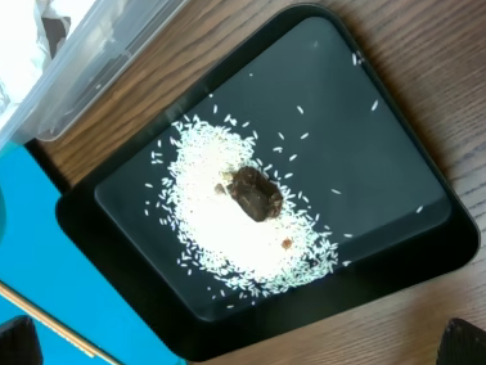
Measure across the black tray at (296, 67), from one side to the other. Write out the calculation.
Actual size ≈ 19.6 cm
Edge pixels: (182, 95), (327, 315)
Size in pixels = sqrt((327 - 182)^2 + (315 - 95)^2) = 263 px
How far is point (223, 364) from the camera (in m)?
0.422
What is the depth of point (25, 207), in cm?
40.5
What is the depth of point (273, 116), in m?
0.287
